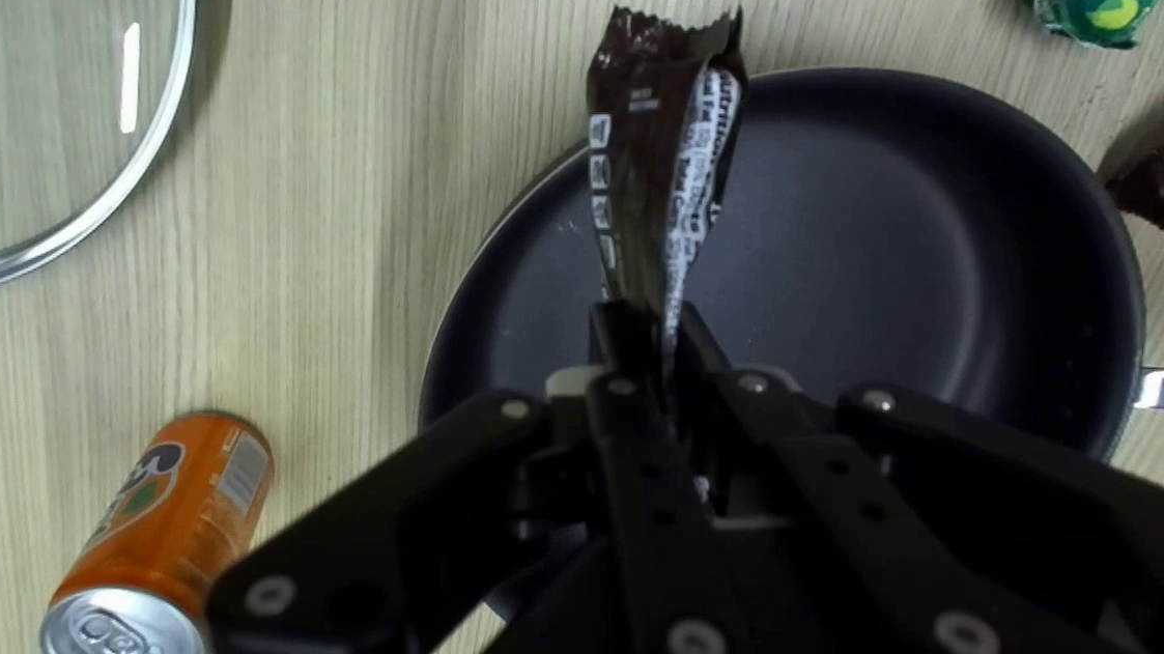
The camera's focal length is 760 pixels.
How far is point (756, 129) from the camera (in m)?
0.302
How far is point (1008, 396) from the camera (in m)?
0.338
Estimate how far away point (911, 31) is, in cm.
29.5
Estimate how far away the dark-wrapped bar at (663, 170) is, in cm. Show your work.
Real span ≈ 6.4 cm
Edges: (657, 348), (669, 22)
Span in the image = sqrt((669 - 657)^2 + (348 - 22)^2) = 326 px
Distance = focal length * real span / span in the image = 760 * 6.4 / 326 = 14.9 cm
